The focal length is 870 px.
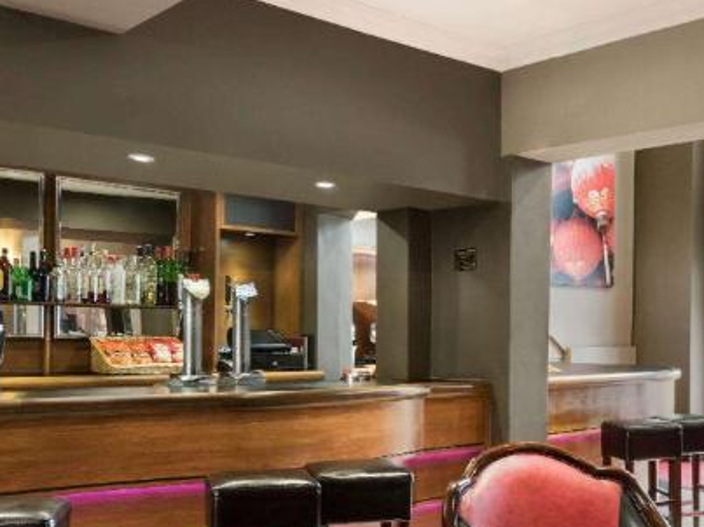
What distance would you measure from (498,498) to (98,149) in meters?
2.32

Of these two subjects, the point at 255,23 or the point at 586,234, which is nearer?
the point at 255,23

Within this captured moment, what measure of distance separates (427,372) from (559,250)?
4.10 meters

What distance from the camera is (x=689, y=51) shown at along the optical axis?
396cm

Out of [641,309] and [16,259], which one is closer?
[16,259]

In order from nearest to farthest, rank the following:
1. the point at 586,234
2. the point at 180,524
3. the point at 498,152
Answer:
the point at 180,524
the point at 498,152
the point at 586,234

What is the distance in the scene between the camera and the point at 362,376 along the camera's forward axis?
537 cm

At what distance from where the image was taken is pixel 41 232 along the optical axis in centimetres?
685

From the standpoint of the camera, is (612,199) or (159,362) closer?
(159,362)

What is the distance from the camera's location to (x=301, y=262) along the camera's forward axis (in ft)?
25.0

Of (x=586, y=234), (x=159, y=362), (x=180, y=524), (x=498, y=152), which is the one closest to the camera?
(x=180, y=524)

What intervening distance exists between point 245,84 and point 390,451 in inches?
73.9

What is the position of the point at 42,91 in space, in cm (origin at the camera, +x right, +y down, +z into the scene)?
(-112, -64, 372)

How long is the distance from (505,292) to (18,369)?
3564 mm

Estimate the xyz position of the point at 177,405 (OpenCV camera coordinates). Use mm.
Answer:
(-694, 606, 3835)

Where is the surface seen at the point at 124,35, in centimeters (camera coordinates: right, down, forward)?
(-87, -91, 392)

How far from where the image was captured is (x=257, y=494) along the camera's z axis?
3336mm

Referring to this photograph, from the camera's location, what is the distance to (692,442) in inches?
213

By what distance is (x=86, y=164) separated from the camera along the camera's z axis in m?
4.44

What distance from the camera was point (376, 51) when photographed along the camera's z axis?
4589 millimetres

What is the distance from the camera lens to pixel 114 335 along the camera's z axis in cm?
696

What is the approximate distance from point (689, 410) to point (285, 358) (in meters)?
4.69

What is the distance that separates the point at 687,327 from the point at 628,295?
2.85 feet
